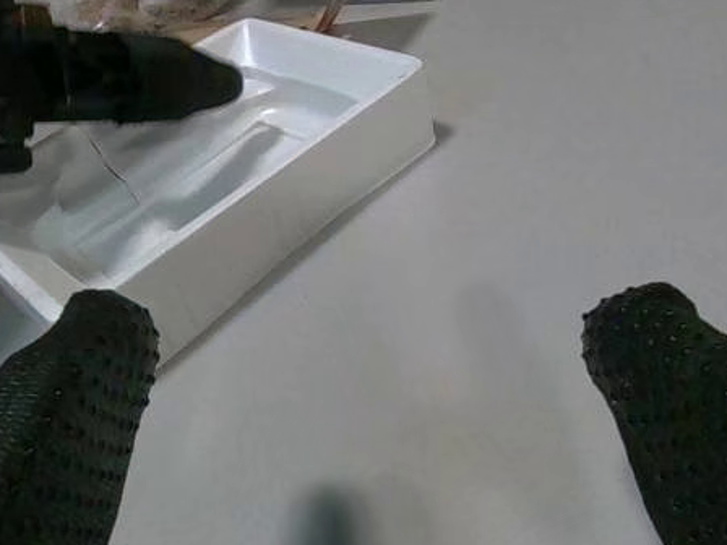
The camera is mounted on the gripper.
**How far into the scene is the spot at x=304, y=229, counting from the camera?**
0.221 metres

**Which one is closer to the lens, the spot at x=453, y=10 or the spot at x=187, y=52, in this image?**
the spot at x=187, y=52

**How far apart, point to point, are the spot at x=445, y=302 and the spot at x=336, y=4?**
0.173 metres

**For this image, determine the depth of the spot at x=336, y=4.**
0.298 metres

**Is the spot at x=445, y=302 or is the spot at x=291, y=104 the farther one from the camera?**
the spot at x=291, y=104

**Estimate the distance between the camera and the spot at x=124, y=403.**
0.085 metres

